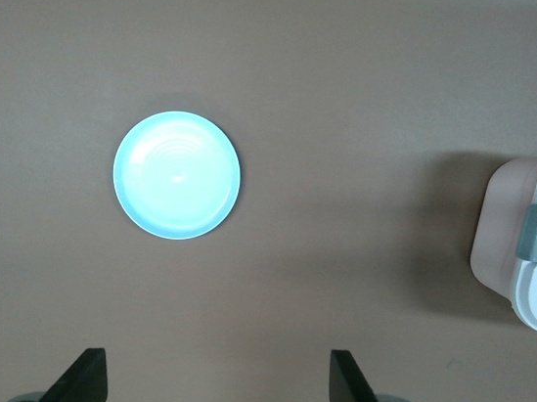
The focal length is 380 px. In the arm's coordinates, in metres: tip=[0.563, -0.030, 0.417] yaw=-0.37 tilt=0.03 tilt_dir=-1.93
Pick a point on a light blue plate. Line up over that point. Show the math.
Light blue plate: at (176, 170)
Spot straight below the gripper: (235, 235)
Error right in the image ~ -0.085 m
Error up in the image ~ 0.100 m
Image right, in the arm's axes = (cos(yaw), sin(yaw)) = (cos(-0.37), sin(-0.37)) = (0.932, -0.362)
Image up, in the arm's axes = (-sin(yaw), cos(yaw)) = (0.362, 0.932)
Move = error right * image right + error up * image up = -0.085 * (0.932, -0.362) + 0.100 * (0.362, 0.932) = (-0.043, 0.124) m
New position = tip + move = (0.563, -0.030) + (-0.043, 0.124) = (0.520, 0.094) m
Distance to move = sqrt((-0.043)**2 + 0.124**2) = 0.131 m
Lined up before moving (within 0.02 m)? 0.131 >= 0.02, so no
